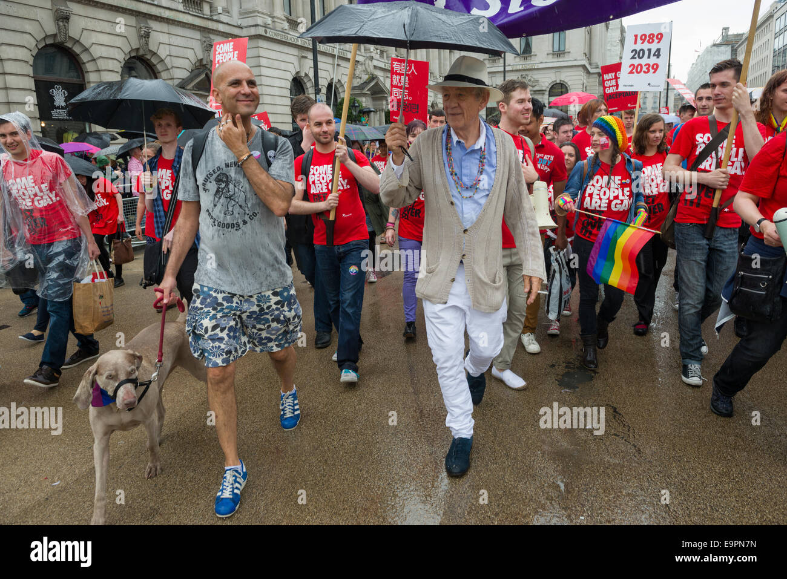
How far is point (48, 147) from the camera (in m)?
6.703
